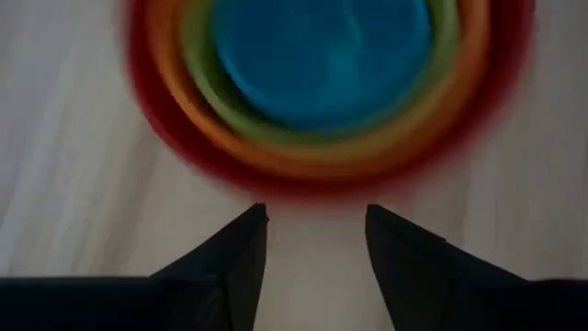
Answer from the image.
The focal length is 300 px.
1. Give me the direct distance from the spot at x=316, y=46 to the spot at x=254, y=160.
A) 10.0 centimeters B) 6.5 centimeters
A
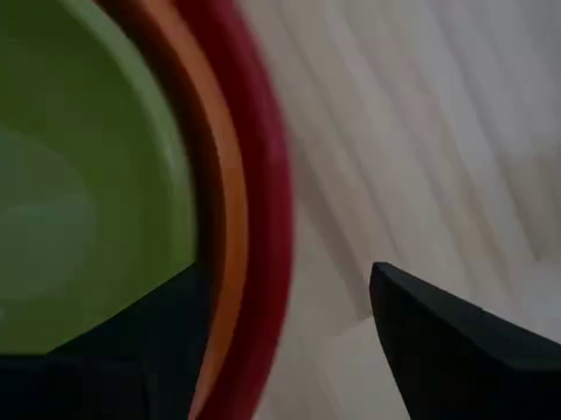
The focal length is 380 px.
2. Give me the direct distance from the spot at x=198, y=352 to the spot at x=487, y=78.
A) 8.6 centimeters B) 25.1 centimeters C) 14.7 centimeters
B
